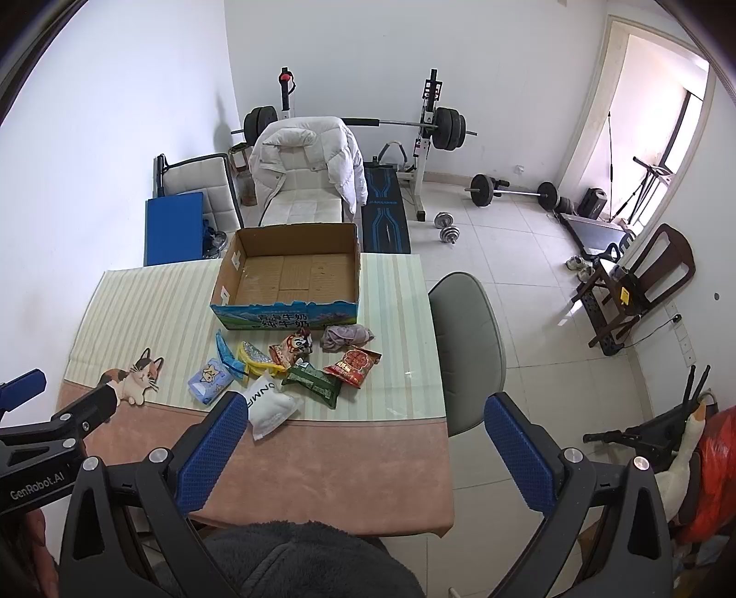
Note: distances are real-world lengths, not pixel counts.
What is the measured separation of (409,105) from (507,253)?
4.266 feet

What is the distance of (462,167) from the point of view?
2123 millimetres

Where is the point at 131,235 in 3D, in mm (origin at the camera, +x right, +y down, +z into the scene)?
(-1025, -315, 884)

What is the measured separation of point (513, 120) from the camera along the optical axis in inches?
66.04

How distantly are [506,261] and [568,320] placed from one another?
0.593m

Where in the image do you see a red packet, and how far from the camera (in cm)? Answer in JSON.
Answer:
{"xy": [354, 363], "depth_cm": 60.9}

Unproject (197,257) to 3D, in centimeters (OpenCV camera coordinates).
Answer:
(-75.8, -22.5, 108.8)

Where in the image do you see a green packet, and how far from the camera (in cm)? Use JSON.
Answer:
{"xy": [315, 379], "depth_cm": 58.8}

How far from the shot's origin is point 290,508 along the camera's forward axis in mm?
440

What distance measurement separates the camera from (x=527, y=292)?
161.4 cm

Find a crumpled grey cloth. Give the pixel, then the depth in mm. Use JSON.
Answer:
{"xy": [345, 335], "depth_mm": 640}

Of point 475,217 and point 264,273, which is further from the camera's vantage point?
point 475,217

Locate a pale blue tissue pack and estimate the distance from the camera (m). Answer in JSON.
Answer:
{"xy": [209, 379], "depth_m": 0.566}

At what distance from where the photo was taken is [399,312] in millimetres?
702

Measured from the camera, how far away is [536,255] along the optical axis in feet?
5.958

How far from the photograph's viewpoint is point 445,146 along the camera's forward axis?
1630mm

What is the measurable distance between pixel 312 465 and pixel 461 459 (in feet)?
2.709

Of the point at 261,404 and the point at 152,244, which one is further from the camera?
the point at 152,244

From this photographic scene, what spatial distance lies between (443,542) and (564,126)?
2984mm

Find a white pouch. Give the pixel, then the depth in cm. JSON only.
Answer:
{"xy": [272, 405], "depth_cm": 54.8}

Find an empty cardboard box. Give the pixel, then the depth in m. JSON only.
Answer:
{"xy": [347, 243], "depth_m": 0.749}

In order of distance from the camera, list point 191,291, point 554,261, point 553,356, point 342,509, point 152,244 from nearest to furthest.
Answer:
point 342,509 → point 191,291 → point 152,244 → point 553,356 → point 554,261

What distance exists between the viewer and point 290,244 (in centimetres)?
75.1
